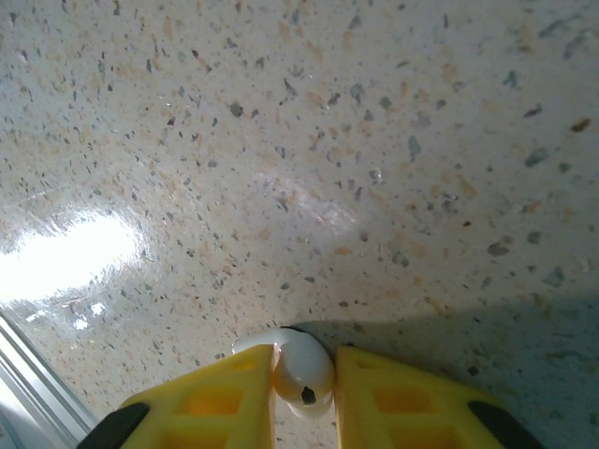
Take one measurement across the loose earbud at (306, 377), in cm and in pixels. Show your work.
Physical size ≈ 2.6 cm
Edges: (261, 333), (331, 402)
Size in the image = √((331 − 261)² + (402 − 333)²) = 98 px
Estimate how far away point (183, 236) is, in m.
0.109
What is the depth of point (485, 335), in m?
0.071
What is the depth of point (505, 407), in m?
0.073
